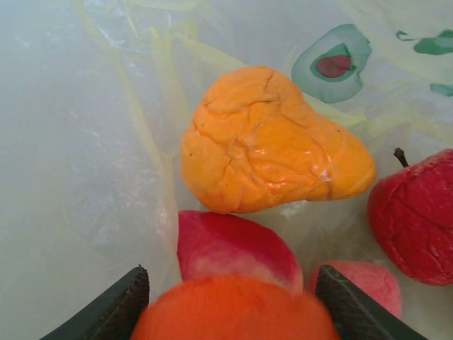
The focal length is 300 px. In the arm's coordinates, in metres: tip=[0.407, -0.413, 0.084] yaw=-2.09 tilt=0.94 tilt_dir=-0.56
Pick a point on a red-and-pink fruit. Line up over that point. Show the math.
Red-and-pink fruit: pixel (232, 250)
Where the gripper would land: (232, 282)
Offset right in the image ≈ 0.001 m
Offset up in the image ≈ 0.014 m
Image right, in the arm's axes = (cos(yaw), sin(yaw)) = (cos(-2.09), sin(-2.09)) = (-0.496, -0.868)
Image up, in the arm's axes = (-sin(yaw), cos(yaw)) = (0.868, -0.496)
Move = offset right · image right + offset up · image up = 0.001 · (-0.496, -0.868) + 0.014 · (0.868, -0.496) = (0.012, -0.008) m
Target = tip + move = (0.407, -0.413) + (0.012, -0.008) = (0.419, -0.421) m
Length of the move = √(0.012² + (-0.008)²) = 0.014 m
Already lined up (within 0.02 m)? 0.014 < 0.02, so yes
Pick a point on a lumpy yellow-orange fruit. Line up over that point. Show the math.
Lumpy yellow-orange fruit: pixel (267, 140)
Where the gripper would land: (232, 282)
Offset right in the image ≈ 0.014 m
Offset up in the image ≈ 0.050 m
Image right, in the arm's axes = (cos(yaw), sin(yaw)) = (cos(-2.09), sin(-2.09)) = (-0.496, -0.868)
Image up, in the arm's axes = (-sin(yaw), cos(yaw)) = (0.868, -0.496)
Move = offset right · image right + offset up · image up = 0.014 · (-0.496, -0.868) + 0.050 · (0.868, -0.496) = (0.036, -0.037) m
Target = tip + move = (0.407, -0.413) + (0.036, -0.037) = (0.443, -0.450) m
Length of the move = √(0.036² + (-0.037)²) = 0.052 m
Already lined up (within 0.02 m)? 0.052 ≥ 0.02, so no
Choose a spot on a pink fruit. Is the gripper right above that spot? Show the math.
Pink fruit: pixel (366, 281)
Where the gripper would land: (232, 282)
Offset right in the image ≈ 0.060 m
Offset up in the image ≈ 0.004 m
Image right, in the arm's axes = (cos(yaw), sin(yaw)) = (cos(-2.09), sin(-2.09)) = (-0.496, -0.868)
Image up, in the arm's axes = (-sin(yaw), cos(yaw)) = (0.868, -0.496)
Move = offset right · image right + offset up · image up = 0.060 · (-0.496, -0.868) + 0.004 · (0.868, -0.496) = (-0.026, -0.054) m
Target = tip + move = (0.407, -0.413) + (-0.026, -0.054) = (0.381, -0.467) m
Length of the move = √((-0.026)² + (-0.054)²) = 0.060 m
Lined up (within 0.02 m)? 0.060 ≥ 0.02, so no
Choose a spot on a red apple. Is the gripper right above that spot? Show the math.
Red apple: pixel (427, 216)
Where the gripper would land: (232, 282)
Offset right in the image ≈ 0.089 m
Offset up in the image ≈ 0.030 m
Image right, in the arm's axes = (cos(yaw), sin(yaw)) = (cos(-2.09), sin(-2.09)) = (-0.496, -0.868)
Image up, in the arm's axes = (-sin(yaw), cos(yaw)) = (0.868, -0.496)
Move = offset right · image right + offset up · image up = 0.089 · (-0.496, -0.868) + 0.030 · (0.868, -0.496) = (-0.018, -0.092) m
Target = tip + move = (0.407, -0.413) + (-0.018, -0.092) = (0.389, -0.505) m
Length of the move = √((-0.018)² + (-0.092)²) = 0.094 m
Lined up (within 0.02 m)? 0.094 ≥ 0.02, so no
